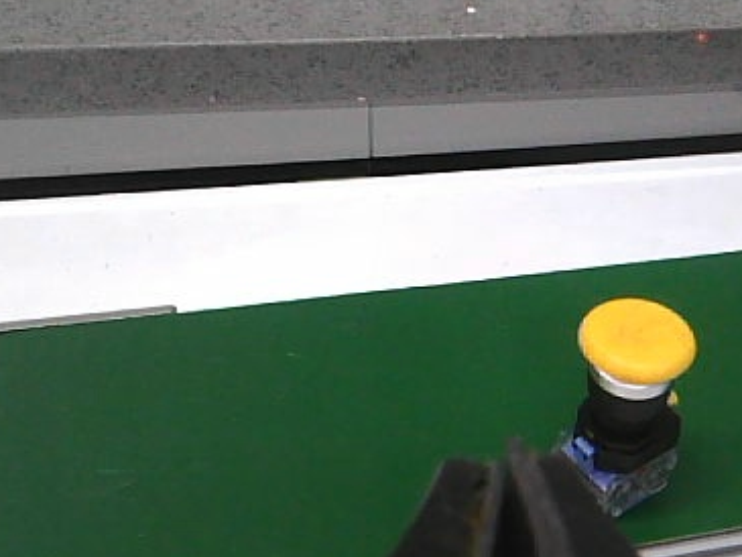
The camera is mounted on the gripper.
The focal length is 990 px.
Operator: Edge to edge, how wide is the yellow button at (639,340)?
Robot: 36 mm
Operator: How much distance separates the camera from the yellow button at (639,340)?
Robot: 317 mm
